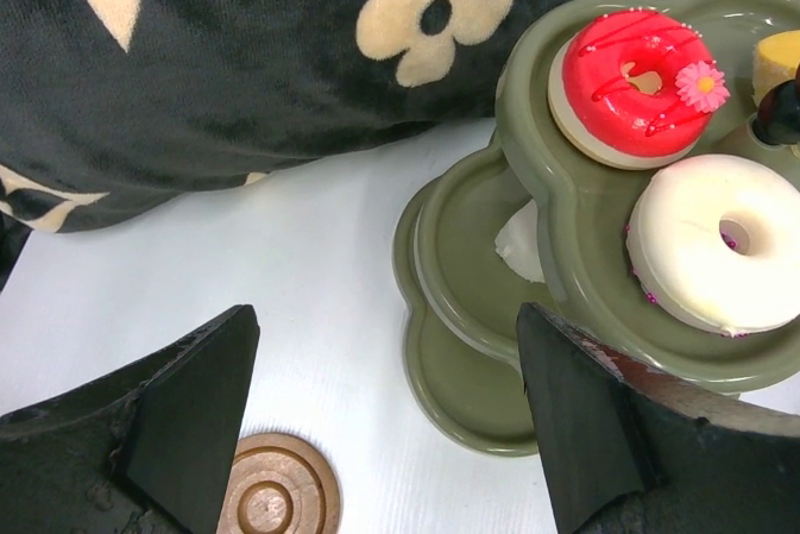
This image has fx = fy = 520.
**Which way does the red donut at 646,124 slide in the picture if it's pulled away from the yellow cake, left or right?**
left

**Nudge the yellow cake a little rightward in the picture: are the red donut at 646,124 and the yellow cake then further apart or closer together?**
further apart

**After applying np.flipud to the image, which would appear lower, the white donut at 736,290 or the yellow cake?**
the yellow cake

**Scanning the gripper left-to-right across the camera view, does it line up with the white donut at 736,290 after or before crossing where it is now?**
after

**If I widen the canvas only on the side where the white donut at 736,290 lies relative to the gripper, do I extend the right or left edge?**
right

